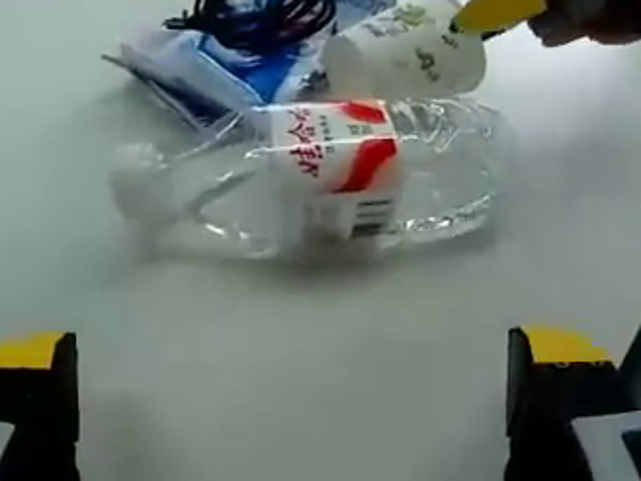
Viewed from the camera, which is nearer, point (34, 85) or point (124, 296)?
point (124, 296)

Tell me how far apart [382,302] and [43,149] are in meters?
0.21

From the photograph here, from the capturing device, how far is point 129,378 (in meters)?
0.14

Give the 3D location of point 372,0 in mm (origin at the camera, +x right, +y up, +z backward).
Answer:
(46, 193, -294)

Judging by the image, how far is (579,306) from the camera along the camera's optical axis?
17.8 centimetres

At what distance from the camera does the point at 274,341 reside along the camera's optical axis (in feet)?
0.53

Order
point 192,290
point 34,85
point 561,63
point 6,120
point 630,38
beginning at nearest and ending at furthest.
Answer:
1. point 192,290
2. point 630,38
3. point 6,120
4. point 34,85
5. point 561,63

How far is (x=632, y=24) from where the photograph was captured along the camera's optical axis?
7.12 inches

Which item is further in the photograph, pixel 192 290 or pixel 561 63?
pixel 561 63

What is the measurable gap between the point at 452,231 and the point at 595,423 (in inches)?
4.80

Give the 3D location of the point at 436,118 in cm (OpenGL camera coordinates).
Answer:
(5.0, 5.1, -16.6)

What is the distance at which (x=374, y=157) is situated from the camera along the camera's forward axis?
0.495ft

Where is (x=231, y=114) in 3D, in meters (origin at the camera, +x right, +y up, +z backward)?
(-0.045, 0.063, -0.199)

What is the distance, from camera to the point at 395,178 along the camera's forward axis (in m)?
0.15

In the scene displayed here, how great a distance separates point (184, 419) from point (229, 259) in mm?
74

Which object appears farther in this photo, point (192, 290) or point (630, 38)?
point (630, 38)

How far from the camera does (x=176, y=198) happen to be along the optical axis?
0.19m

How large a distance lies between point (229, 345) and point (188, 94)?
13.1 centimetres

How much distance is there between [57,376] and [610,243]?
263 millimetres

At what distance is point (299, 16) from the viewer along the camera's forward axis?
24.5 cm

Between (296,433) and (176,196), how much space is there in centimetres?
12.0

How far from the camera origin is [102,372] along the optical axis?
0.14 metres

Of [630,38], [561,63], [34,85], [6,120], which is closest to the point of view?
[630,38]
